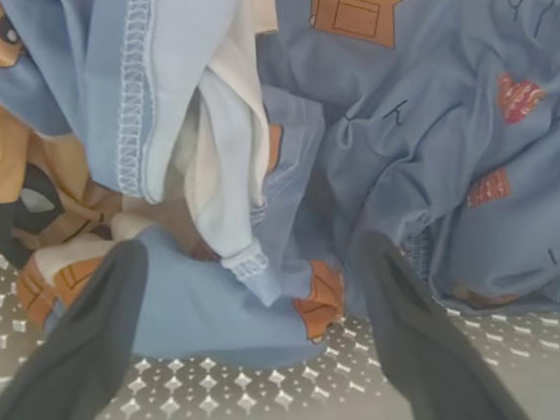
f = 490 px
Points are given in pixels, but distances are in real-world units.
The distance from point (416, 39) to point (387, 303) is 0.157 m.
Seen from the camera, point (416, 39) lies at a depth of 0.213 m.
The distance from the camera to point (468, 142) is 0.194 m.
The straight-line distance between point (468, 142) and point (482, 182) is 0.017 m.
